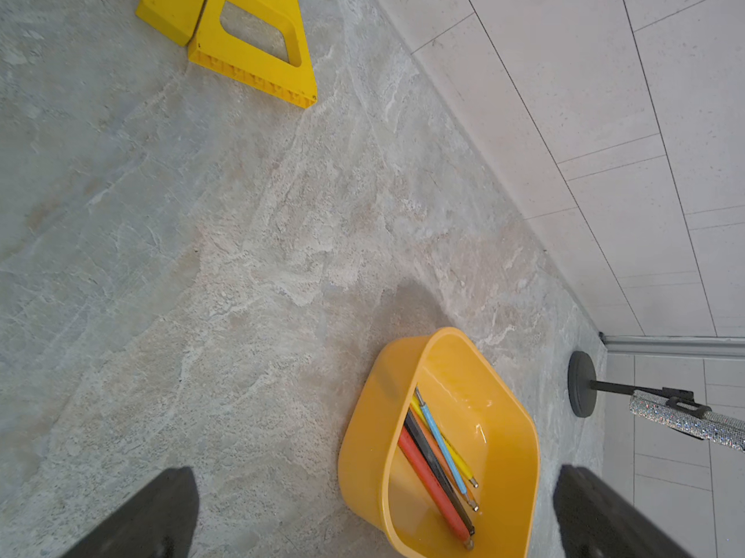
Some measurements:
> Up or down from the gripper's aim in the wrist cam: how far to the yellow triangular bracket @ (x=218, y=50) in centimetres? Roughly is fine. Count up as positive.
9
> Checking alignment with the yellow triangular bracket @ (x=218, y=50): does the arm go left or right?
left
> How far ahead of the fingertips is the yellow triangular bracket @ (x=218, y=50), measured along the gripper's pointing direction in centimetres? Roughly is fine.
22
